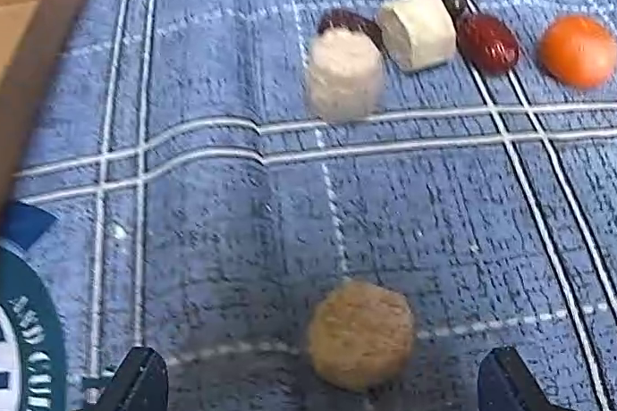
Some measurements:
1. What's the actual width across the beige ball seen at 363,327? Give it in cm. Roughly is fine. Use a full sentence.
The width of the beige ball seen at 363,327 is 3 centimeters.
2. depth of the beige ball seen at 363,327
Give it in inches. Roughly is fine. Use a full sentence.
The z-distance from the camera to the beige ball seen at 363,327 is 6 inches.
